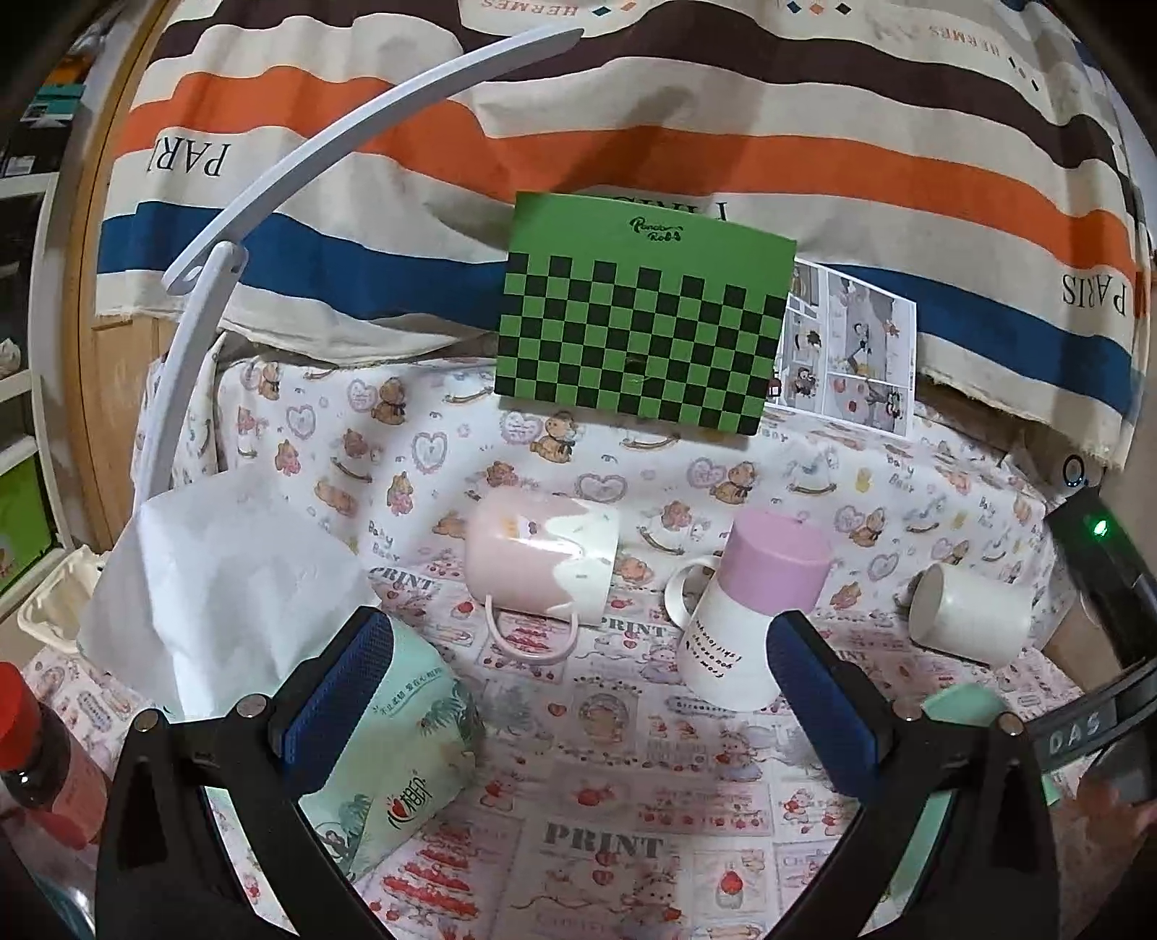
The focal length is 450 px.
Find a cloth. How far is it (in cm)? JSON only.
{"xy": [615, 810], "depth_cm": 16.6}
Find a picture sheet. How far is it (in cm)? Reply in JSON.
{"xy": [846, 354], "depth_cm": 36.0}
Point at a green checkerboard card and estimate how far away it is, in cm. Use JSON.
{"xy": [636, 340], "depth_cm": 25.3}
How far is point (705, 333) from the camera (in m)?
0.247
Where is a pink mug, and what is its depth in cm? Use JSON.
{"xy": [542, 571], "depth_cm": 25.6}
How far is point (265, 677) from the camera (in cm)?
12.3
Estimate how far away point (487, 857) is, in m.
0.134
